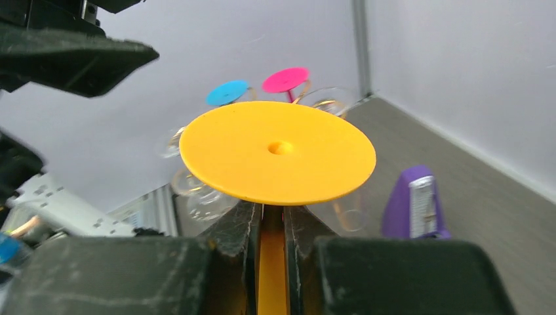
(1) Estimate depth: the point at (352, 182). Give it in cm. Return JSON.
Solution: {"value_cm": 9.1}
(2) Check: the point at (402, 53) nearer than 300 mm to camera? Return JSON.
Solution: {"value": false}
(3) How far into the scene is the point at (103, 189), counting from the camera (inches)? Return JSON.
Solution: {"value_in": 32.1}
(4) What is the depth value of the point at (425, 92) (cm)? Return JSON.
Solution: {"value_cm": 74.1}
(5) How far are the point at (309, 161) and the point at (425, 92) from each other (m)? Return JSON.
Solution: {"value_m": 0.761}
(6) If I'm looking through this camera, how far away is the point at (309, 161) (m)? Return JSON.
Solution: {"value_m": 0.100}
